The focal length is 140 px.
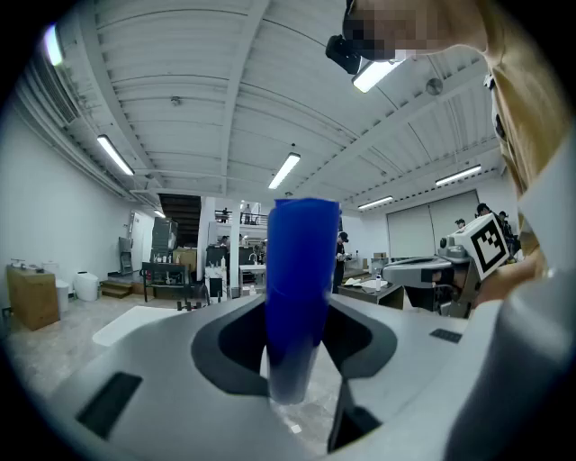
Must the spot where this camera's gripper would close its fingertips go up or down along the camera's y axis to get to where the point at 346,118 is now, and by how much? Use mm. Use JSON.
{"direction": "up", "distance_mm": 1537}

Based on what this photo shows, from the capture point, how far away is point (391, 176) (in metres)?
2.758

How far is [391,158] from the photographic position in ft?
6.929

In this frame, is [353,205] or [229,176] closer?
[229,176]

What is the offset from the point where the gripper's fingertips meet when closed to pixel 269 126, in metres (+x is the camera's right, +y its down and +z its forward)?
(-0.307, -1.490, 1.511)

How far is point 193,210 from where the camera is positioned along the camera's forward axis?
142.99 inches

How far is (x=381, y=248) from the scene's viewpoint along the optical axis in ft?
15.824

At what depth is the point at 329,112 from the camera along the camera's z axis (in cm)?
137.7

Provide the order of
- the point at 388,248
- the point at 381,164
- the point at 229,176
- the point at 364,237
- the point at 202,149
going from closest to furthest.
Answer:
the point at 202,149, the point at 381,164, the point at 229,176, the point at 388,248, the point at 364,237

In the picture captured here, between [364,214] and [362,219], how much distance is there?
208 millimetres

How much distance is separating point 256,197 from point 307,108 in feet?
8.977

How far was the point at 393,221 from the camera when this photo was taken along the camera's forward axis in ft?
15.016

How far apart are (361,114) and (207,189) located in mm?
3607

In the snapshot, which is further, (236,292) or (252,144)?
(236,292)

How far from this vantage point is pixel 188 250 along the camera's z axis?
9.620 feet

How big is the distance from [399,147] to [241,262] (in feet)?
13.882

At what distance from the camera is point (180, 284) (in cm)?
244.2

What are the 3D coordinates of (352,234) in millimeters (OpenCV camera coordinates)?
(2770, 224, 5859)

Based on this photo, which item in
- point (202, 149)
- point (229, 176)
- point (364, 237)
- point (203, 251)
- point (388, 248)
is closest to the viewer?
point (202, 149)

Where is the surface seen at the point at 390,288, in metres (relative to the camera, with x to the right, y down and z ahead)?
(0.987, 0.589, 1.122)

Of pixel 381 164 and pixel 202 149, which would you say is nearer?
pixel 202 149

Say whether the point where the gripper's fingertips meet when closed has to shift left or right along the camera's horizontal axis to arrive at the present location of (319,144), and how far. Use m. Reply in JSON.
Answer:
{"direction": "right", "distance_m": 0.448}

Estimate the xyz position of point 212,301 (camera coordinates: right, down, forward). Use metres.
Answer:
(-1.635, 1.501, 2.436)

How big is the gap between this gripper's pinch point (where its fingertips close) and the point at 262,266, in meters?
3.447

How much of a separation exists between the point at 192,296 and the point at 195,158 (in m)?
3.028

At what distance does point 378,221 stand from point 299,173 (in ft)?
13.126

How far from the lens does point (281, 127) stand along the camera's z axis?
165.0 cm
